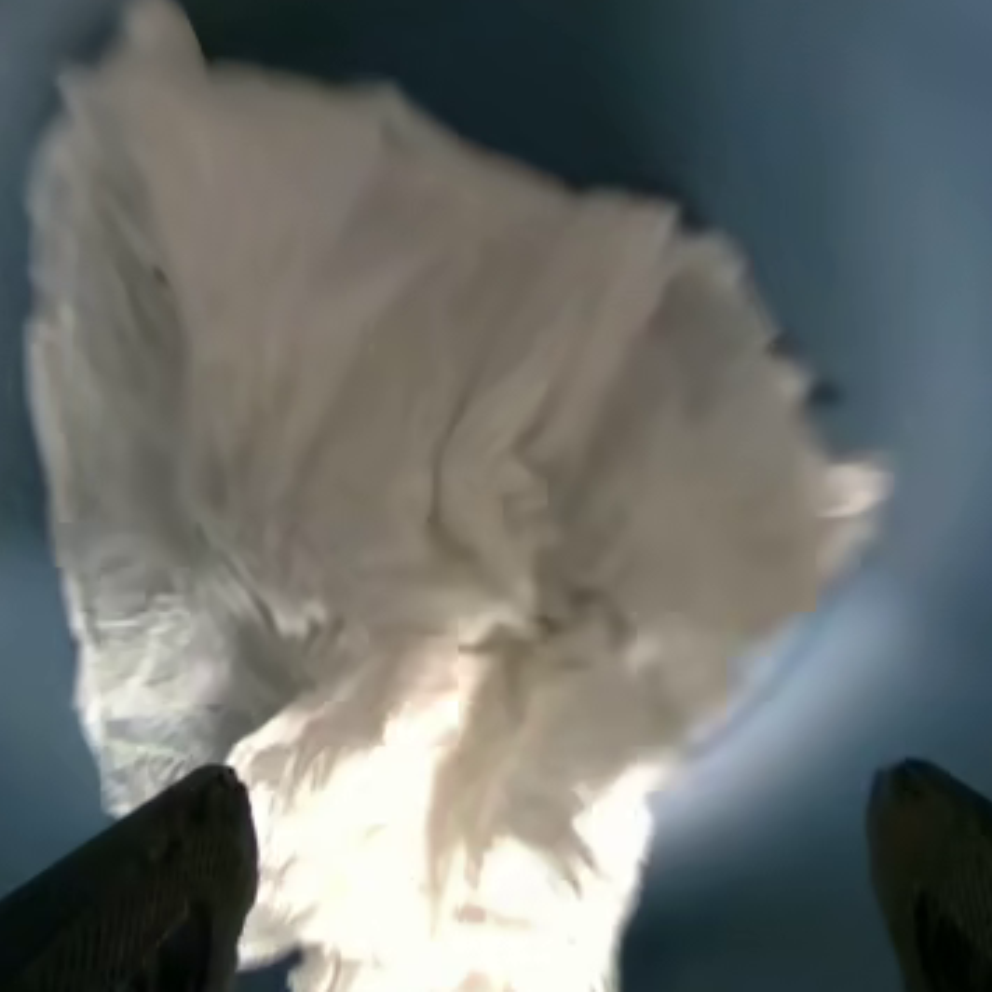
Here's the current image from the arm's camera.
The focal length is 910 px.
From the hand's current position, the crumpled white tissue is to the left.
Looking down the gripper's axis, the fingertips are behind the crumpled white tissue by one inch.
